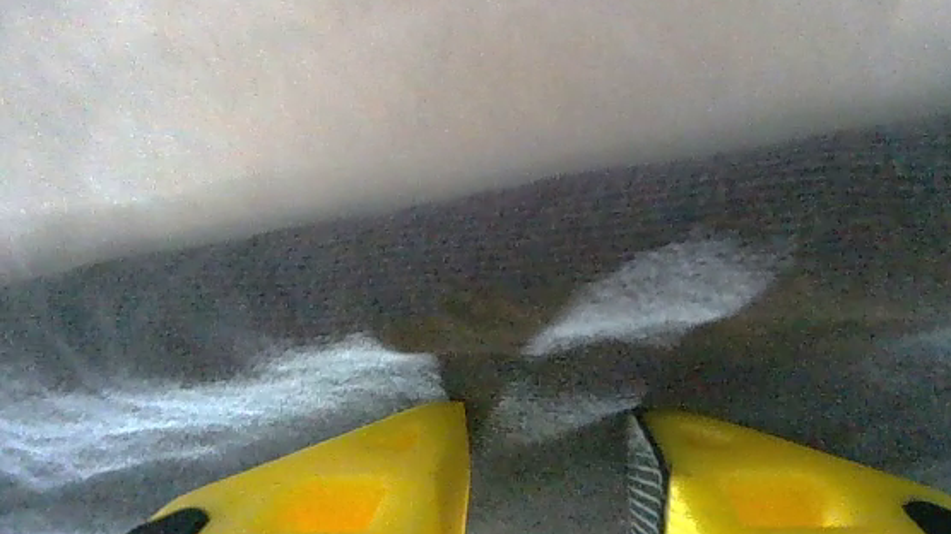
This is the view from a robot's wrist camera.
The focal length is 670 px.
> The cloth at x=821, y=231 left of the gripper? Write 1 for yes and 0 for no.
0
